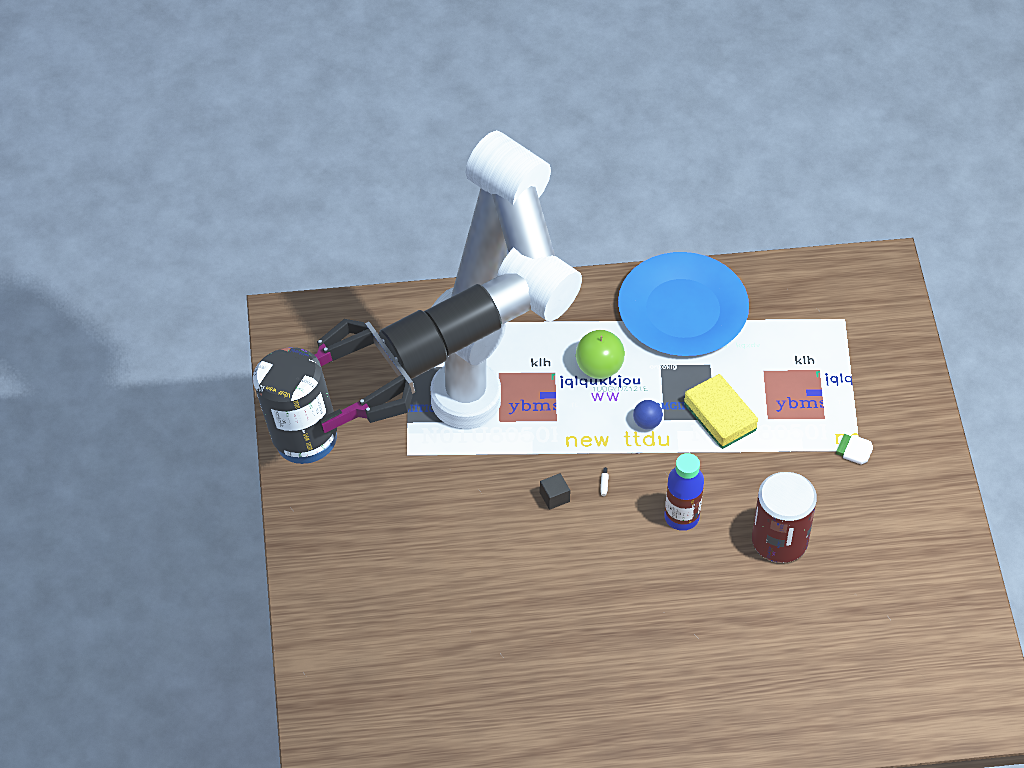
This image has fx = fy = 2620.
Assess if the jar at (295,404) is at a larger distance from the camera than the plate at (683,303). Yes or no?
No.

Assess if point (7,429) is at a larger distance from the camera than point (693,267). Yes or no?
Yes.

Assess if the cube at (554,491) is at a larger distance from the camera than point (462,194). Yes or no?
No.

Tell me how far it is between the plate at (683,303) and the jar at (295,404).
2.4 ft.

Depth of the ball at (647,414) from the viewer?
11.4 ft.

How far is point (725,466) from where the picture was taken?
11.4 ft.

